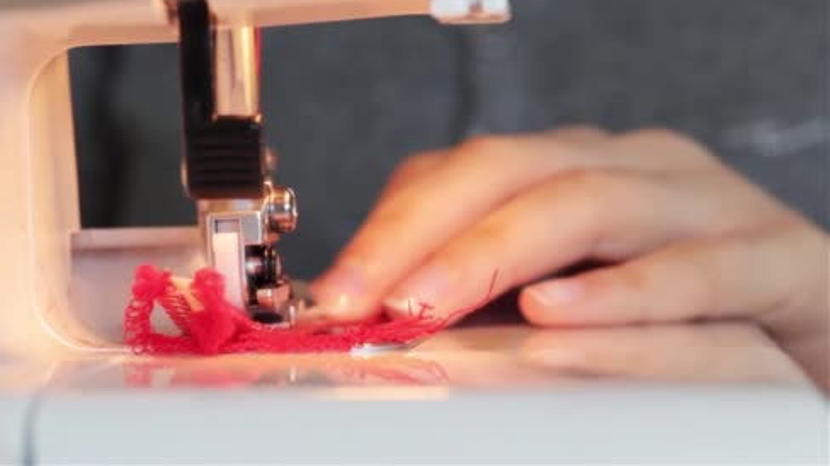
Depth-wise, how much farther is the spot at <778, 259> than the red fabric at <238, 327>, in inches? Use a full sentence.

The extra depth of the spot at <778, 259> over the red fabric at <238, 327> is 3.3 inches.

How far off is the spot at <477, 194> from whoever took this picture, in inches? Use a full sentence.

The picture puts the spot at <477, 194> at a depth of 16.5 inches.

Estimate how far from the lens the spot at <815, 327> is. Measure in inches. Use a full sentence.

The camera sees the spot at <815, 327> at a depth of 16.7 inches.

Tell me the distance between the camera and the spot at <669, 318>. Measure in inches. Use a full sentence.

From the viewpoint of this photo, the spot at <669, 318> is 15.0 inches away.

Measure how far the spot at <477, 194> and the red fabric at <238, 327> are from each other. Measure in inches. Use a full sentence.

The segment joining the spot at <477, 194> and the red fabric at <238, 327> has a length of 4.1 inches.

